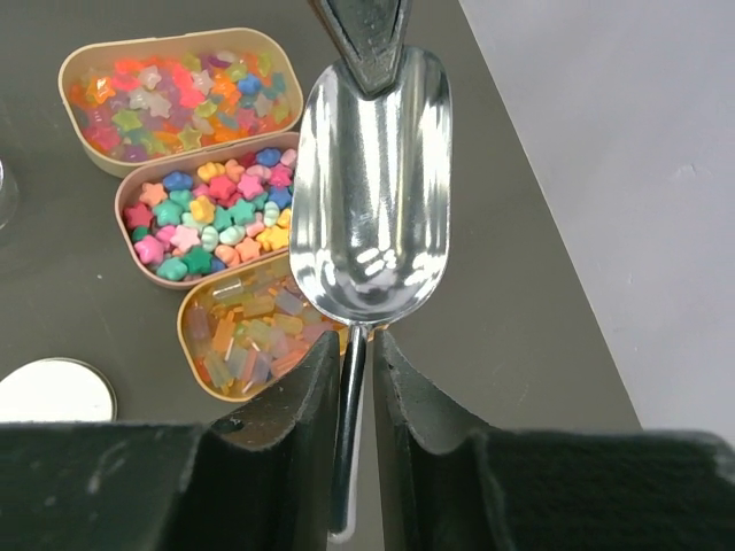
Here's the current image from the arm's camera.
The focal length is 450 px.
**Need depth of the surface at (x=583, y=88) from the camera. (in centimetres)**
Roughly 50.3 cm from the viewpoint.

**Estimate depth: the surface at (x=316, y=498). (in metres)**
Somewhere near 0.074 m.

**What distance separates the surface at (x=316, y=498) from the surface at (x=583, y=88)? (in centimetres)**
Roughly 55.8 cm.

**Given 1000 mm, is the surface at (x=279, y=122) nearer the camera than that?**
Yes.

